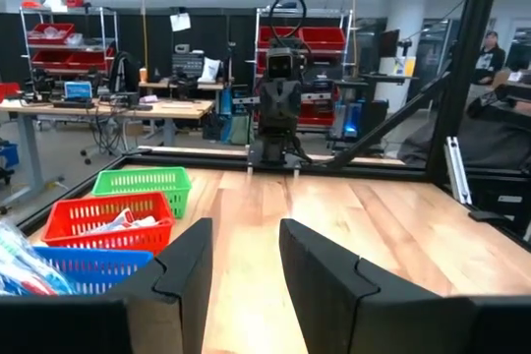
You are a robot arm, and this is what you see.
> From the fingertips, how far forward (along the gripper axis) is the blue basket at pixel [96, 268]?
18.8 centimetres
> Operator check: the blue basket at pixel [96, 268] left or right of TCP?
left
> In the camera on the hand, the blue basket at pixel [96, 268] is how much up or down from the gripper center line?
down 14.9 centimetres
